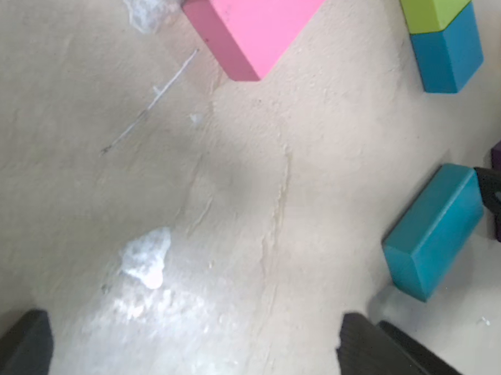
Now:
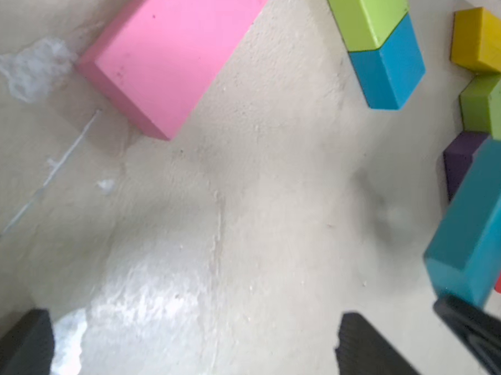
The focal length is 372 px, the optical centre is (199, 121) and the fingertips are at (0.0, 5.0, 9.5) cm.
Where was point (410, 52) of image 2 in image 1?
[471, 39]
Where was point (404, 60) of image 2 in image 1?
[465, 45]
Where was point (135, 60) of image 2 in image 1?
[239, 2]
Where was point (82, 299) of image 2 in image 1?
[169, 219]
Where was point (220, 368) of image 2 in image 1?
[276, 312]
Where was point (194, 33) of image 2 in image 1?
out of view
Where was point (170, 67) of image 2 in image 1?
[266, 13]
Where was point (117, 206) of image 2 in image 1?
[203, 139]
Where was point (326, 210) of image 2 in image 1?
[379, 184]
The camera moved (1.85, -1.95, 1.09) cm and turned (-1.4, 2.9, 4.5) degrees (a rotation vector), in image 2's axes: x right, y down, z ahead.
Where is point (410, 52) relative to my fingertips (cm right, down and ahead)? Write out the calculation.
Match in image 1: (471, 39)
Lens distortion: small
With the camera's turn undone = (471, 39) rotated by (1.4, -2.9, -4.5) degrees = (437, 13)
Disparity in y = 13 - 52 = -39 px
Pixels from centre = 13 - 121 = -108 px
Depth = (focal length · move down - pixels from centre · move ahead) / disparity = (372 · (-1.95) - (-108) · 1.09) / (-39) = (-725.4 - (-117.72)) / (-39) = -607.68 / (-39) = 15.6 cm
Right of the camera ≈ 8.9 cm
Down from the camera ≈ -2.7 cm
From the fingertips = (right, down, depth) - fingertips = (8.9, -2.7, 15.6) - (0.0, 5.0, 9.5) = (8.9, -7.7, 6.1) cm
Would the fingertips close on that exact spot? no
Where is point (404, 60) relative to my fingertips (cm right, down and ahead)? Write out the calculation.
Match in image 1: (465, 45)
Lens distortion: small
With the camera's turn undone = (465, 45) rotated by (1.4, -2.9, -4.5) degrees = (432, 19)
Disparity in y = 19 - 60 = -41 px
Pixels from centre = 19 - 121 = -102 px
Depth = (focal length · move down - pixels from centre · move ahead) / disparity = (372 · (-1.95) - (-102) · 1.09) / (-41) = (-725.4 - (-111.18)) / (-41) = -614.22 / (-41) = 15.0 cm
Right of the camera ≈ 8.3 cm
Down from the camera ≈ -2.3 cm
From the fingertips = (right, down, depth) - fingertips = (8.3, -2.3, 15.0) - (0.0, 5.0, 9.5) = (8.3, -7.3, 5.5) cm
Would the fingertips close on that exact spot? no
